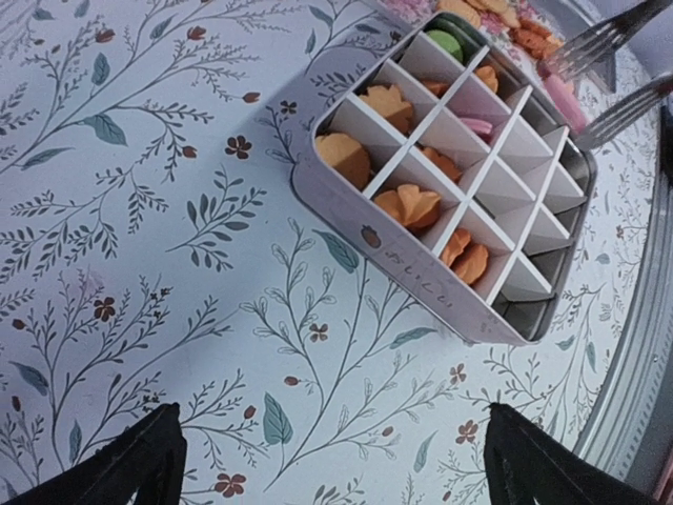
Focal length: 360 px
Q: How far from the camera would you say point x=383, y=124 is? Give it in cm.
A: I'd estimate 18.6 centimeters.
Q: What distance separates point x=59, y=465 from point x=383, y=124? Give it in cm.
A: I'd say 28.2 centimeters.
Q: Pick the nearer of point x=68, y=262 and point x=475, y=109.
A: Point x=68, y=262, I think.
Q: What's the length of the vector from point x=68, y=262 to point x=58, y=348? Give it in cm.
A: Around 5.2 centimeters, point to point.
